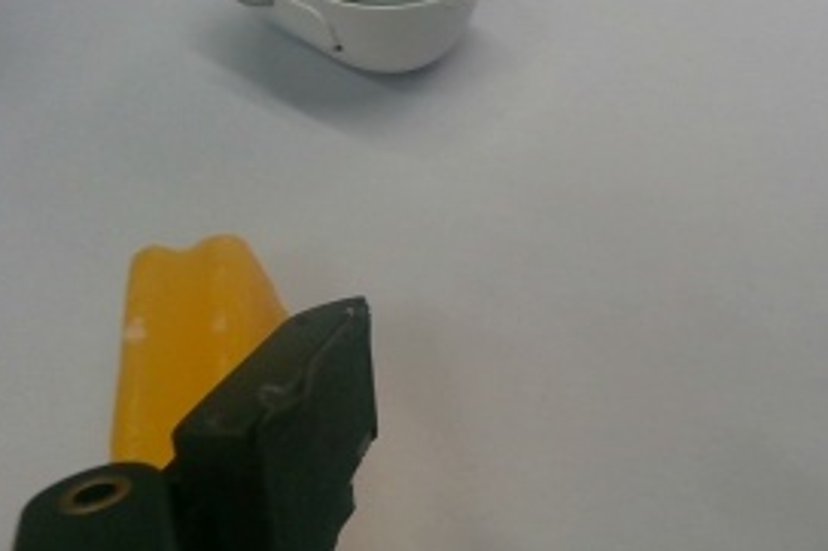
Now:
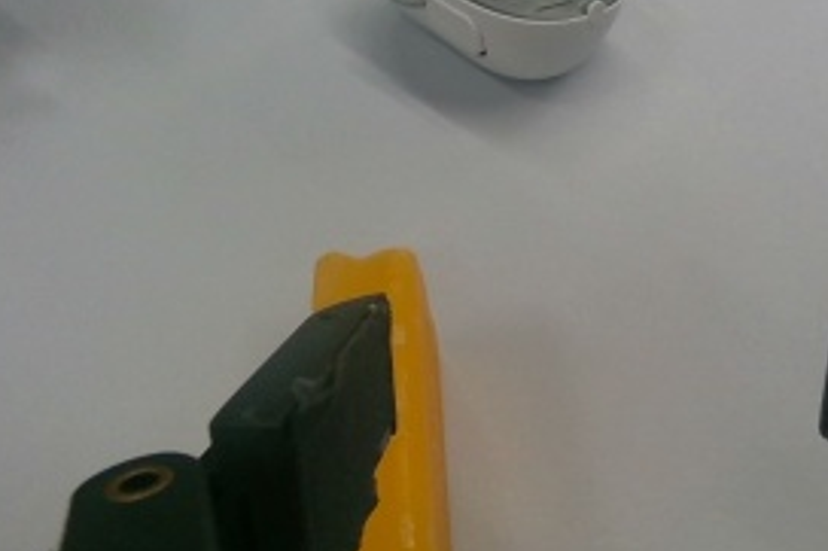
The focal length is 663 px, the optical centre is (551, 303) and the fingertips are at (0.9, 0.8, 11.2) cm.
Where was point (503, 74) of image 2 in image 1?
[367, 69]
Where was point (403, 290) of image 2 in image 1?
[228, 276]
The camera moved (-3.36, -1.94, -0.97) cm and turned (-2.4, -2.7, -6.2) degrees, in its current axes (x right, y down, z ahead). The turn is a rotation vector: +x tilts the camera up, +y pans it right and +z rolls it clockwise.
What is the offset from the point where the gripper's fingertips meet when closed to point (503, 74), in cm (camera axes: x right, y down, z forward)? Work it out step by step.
Same point in image 1: (367, 69)
Lens distortion: small
With the camera's turn undone = (367, 69) rotated by (2.4, 2.7, 6.2) degrees = (425, 23)
Disparity in x = 425 − 503 = -78 px
Pixels from centre = 425 − 551 = -126 px
Depth = (focal length × move right − pixels from centre × move ahead) / disparity = (663 × (-3.36) − (-126) × (-0.97)) / (-78) = (-2227.68 − 122.22) / (-78) = -2349.9 / (-78) = 30.1 cm
Right of the camera = (x − centre x) × depth / focal length = (503 − 551) × 30.1 / 663 = -2.2 cm
Down from the camera = (y − centre y) × depth / focal length = (74 − 303) × 30.1 / 663 = -10.4 cm
From the fingertips = (right, down, depth) − fingertips = (-2.2, -10.4, 30.1) − (0.9, 0.8, 11.2) = (-3.1, -11.2, 18.9) cm
Is that point where the fingertips would close? no
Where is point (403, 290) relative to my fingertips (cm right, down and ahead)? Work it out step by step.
Same point in image 1: (228, 276)
Lens distortion: small
With the camera's turn undone = (228, 276) rotated by (2.4, 2.7, 6.2) degrees = (271, 217)
Disparity in x = 271 − 403 = -132 px
Pixels from centre = 271 − 551 = -280 px
Depth = (focal length × move right − pixels from centre × move ahead) / disparity = (663 × (-3.36) − (-280) × (-0.97)) / (-132) = (-2227.68 − 271.6) / (-132) = -2499.28 / (-132) = 18.9 cm
Right of the camera = (x − centre x) × depth / focal length = (403 − 551) × 18.9 / 663 = -4.2 cm
Down from the camera = (y − centre y) × depth / focal length = (290 − 303) × 18.9 / 663 = -0.4 cm
From the fingertips = (right, down, depth) − fingertips = (-4.2, -0.4, 18.9) − (0.9, 0.8, 11.2) = (-5.1, -1.2, 7.7) cm
Is that point where the fingertips would close? no
